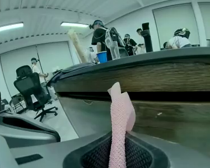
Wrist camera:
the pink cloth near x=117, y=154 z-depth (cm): 7.7
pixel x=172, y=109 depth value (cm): 11.7
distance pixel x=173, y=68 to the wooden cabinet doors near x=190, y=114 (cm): 9.3
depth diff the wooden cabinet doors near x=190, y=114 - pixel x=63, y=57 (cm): -418.6
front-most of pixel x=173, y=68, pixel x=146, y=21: pixel x=173, y=68
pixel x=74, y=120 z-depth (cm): 40.3
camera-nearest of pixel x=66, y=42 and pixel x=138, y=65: pixel x=138, y=65
